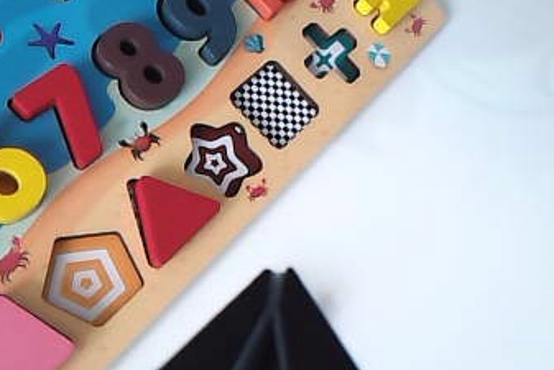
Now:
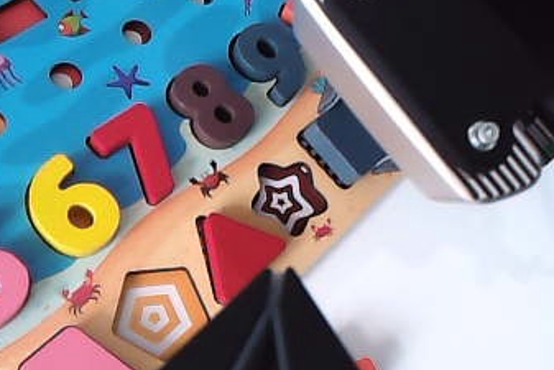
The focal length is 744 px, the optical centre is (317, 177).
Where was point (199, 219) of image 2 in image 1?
[131, 182]
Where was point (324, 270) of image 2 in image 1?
[259, 230]
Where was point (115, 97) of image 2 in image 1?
[38, 57]
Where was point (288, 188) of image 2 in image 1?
[222, 148]
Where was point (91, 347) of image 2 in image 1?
[21, 316]
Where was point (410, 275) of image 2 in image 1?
[344, 233]
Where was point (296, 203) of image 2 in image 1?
[230, 163]
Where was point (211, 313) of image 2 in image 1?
[145, 276]
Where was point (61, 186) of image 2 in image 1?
out of view
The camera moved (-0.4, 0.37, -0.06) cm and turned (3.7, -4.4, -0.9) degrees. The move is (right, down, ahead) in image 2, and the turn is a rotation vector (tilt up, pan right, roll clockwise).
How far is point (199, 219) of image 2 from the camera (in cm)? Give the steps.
Same point in image 1: (131, 182)
Lens distortion: small
With the camera's turn undone = (131, 182) rotated by (-3.7, 4.4, 0.9) degrees = (190, 227)
Parallax in x = 190 - 199 = -9 px, too small to triangulate
Estimated depth ≈ 32.0 cm
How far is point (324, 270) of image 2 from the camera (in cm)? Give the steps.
Same point in image 1: (259, 230)
Lens distortion: small
With the camera's turn undone = (259, 230) rotated by (-3.7, 4.4, 0.9) degrees = (315, 278)
Parallax in x = 315 - 324 = -9 px, too small to triangulate
Estimated depth ≈ 33.8 cm
